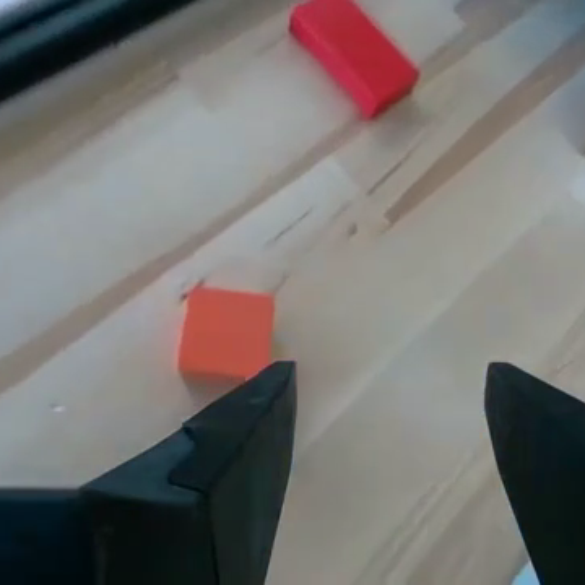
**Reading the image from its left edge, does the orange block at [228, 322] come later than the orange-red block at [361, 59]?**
No.

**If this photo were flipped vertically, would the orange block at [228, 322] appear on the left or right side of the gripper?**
Left.

